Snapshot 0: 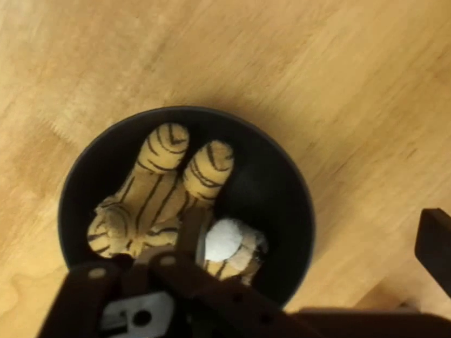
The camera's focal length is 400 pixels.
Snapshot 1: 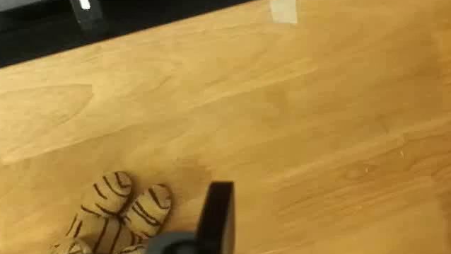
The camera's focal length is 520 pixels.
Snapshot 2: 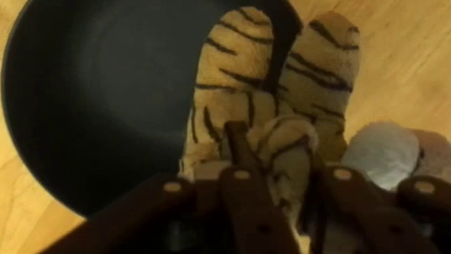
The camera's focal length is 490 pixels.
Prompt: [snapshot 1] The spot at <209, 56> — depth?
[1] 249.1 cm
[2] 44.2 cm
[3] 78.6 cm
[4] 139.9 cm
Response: 2

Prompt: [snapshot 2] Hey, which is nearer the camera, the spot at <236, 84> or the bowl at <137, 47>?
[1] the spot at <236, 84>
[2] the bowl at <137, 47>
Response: 1

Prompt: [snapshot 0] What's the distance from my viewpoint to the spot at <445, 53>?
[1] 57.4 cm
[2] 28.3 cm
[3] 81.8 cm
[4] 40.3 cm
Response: 2

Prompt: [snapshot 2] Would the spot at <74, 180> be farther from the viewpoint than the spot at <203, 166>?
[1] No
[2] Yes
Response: 2

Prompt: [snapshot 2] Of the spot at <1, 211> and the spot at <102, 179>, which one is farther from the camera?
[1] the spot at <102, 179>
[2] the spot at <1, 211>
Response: 2

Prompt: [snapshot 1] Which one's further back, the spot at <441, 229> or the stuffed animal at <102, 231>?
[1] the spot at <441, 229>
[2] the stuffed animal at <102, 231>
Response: 1

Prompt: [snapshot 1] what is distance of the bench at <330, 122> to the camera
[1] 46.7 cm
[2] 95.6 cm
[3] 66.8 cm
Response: 1

